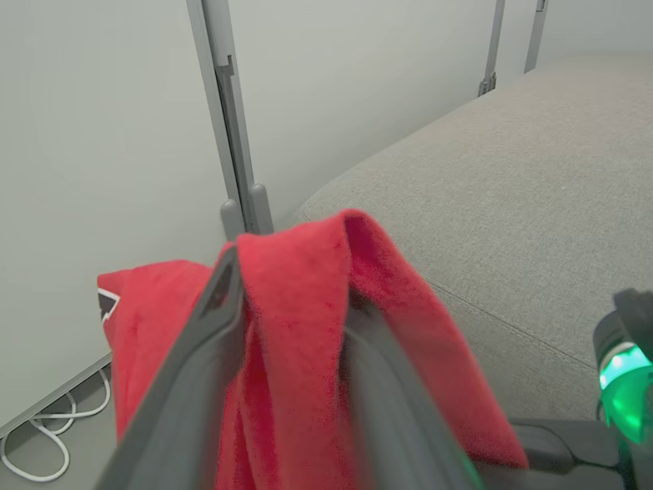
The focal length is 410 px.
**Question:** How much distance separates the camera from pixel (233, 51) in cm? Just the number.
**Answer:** 67.8

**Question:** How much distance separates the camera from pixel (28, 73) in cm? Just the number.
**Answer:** 46.6

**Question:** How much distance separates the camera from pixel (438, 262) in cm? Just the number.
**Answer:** 44.9

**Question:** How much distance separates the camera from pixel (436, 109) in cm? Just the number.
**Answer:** 128.3

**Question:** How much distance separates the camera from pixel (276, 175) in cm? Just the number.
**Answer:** 87.6

